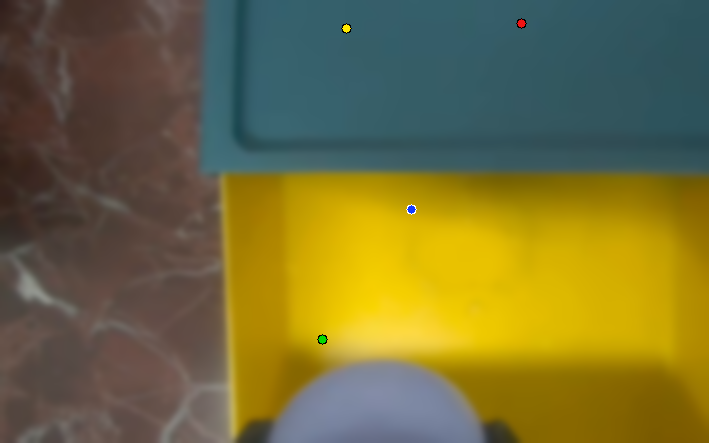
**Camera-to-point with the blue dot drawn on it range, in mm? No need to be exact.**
The range from the camera to the point with the blue dot drawn on it is 180 millimetres.

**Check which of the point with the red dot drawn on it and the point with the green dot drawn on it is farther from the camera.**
Of the point with the red dot drawn on it and the point with the green dot drawn on it, the more distant from the viewpoint is the point with the green dot drawn on it.

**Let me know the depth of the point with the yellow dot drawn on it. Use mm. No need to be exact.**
The image puts the point with the yellow dot drawn on it at a depth of 123 millimetres.

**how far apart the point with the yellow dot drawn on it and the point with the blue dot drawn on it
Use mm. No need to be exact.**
A string stretched from the point with the yellow dot drawn on it to the point with the blue dot drawn on it would measure 82 millimetres.

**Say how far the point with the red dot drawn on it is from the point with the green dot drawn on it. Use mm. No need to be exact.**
The direct distance between the point with the red dot drawn on it and the point with the green dot drawn on it works out to 147 millimetres.

